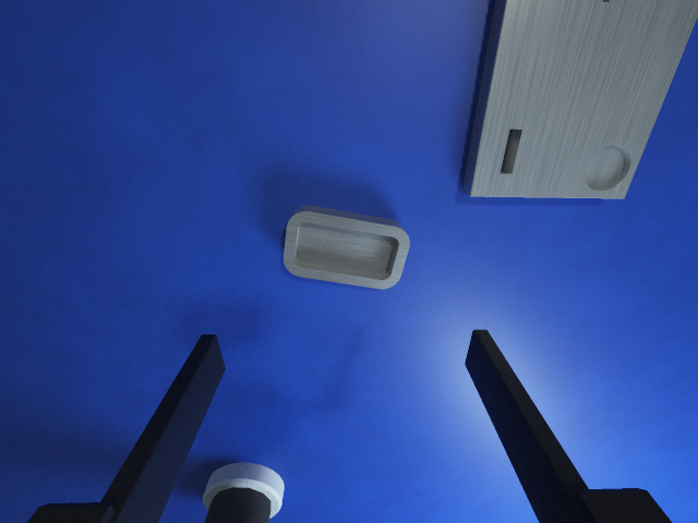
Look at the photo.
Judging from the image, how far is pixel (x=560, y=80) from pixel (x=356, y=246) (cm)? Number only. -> 16.4
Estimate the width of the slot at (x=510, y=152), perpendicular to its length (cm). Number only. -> 0.8
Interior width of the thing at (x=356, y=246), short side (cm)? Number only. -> 3.6
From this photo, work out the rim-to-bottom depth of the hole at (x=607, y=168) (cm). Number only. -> 0.4
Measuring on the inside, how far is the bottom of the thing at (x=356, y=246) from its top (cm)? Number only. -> 1.0
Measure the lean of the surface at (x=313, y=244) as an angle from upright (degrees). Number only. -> 90
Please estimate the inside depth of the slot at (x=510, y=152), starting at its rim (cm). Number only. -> 1.2
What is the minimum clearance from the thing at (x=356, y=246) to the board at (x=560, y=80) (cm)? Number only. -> 5.0
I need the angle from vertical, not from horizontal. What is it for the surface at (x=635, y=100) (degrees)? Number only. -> 90
